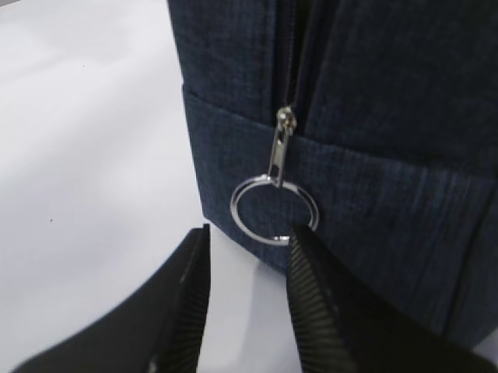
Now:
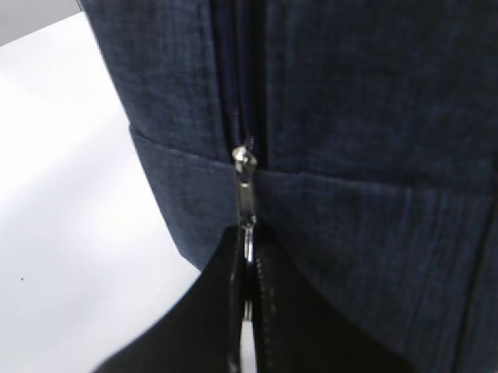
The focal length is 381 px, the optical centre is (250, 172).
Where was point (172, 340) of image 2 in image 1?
on the gripper
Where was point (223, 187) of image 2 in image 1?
[259, 149]
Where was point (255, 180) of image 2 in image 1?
[289, 144]
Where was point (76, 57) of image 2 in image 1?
[101, 21]
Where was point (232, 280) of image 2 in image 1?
on the gripper
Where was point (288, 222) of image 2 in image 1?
[313, 187]
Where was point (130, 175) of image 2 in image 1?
[150, 139]
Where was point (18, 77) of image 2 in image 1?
[42, 34]
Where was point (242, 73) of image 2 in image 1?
[299, 44]
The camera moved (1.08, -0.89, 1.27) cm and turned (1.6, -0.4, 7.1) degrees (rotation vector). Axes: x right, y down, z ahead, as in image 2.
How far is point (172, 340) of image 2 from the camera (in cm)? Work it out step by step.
Same point in image 1: it moves with the camera, so can't triangulate
Depth ≈ 6.4 cm
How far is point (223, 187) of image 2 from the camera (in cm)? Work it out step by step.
Same point in image 1: (259, 149)
Lens distortion: small
Corrected for the turn = (259, 149) rotated by (-1.6, 0.4, -7.1) degrees = (259, 159)
Parallax in x = 259 − 223 = 36 px
Pixels from centre = 259 − 250 = 9 px
Depth = (focal length × move right − pixels from centre × move ahead) / parallax = (381 × 1.08 − 9 × 1.27) / 36 = (411.48 − 11.43) / 36 = 400.05 / 36 = 11.1 cm
